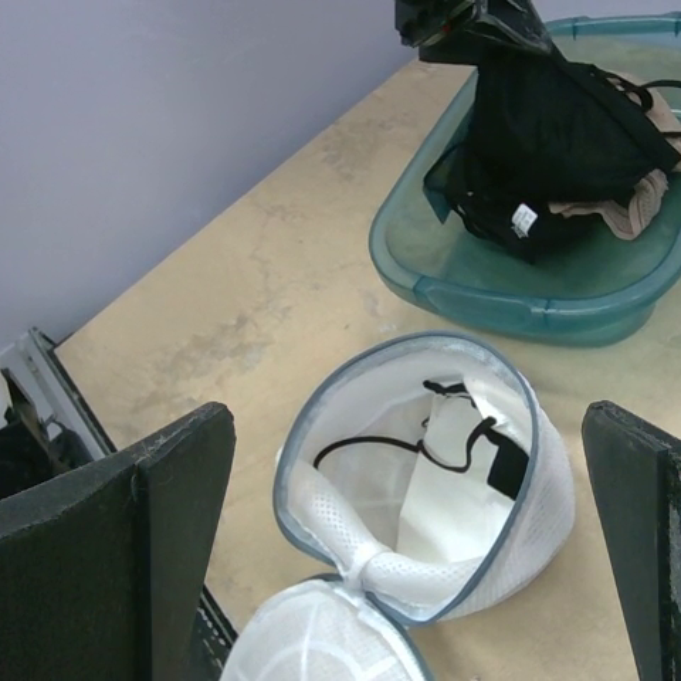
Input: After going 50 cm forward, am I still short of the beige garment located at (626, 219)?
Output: No
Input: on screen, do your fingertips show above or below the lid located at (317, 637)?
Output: Above
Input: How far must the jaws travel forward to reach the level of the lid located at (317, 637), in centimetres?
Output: 1.3 cm
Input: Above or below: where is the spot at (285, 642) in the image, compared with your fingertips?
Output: Below
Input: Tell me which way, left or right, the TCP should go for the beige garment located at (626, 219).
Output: Right
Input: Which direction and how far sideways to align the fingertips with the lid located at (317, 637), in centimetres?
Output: Left 5.7 cm
